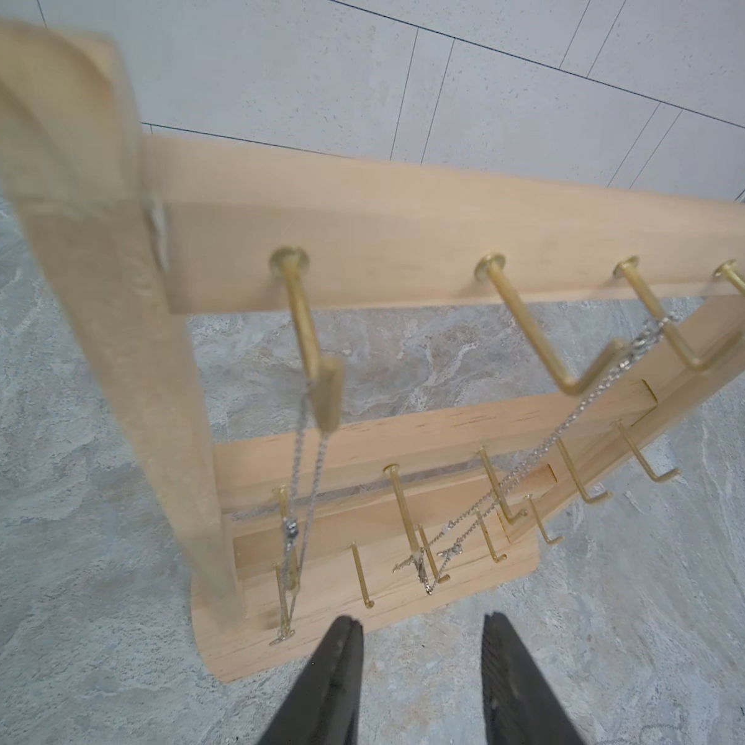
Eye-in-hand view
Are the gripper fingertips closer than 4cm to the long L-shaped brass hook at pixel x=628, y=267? no
